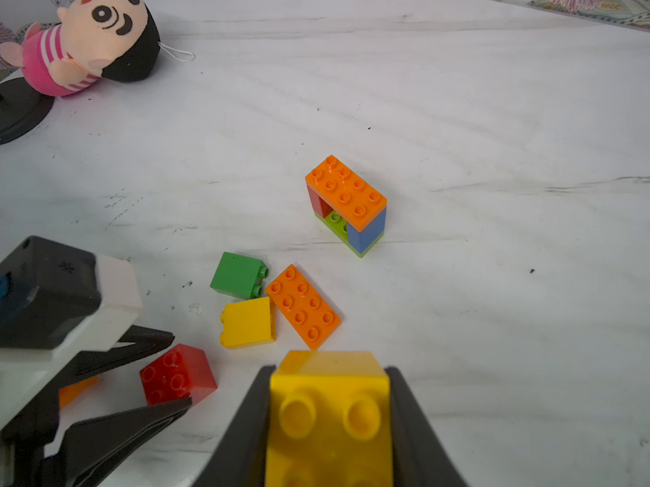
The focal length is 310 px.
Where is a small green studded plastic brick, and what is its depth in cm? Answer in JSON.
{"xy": [239, 275], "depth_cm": 26.7}
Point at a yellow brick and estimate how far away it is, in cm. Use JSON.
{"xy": [327, 455], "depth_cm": 7.0}
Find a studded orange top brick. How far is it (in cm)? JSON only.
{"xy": [358, 202], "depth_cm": 23.7}
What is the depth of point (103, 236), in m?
0.32
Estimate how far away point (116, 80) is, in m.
0.44
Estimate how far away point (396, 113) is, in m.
0.36
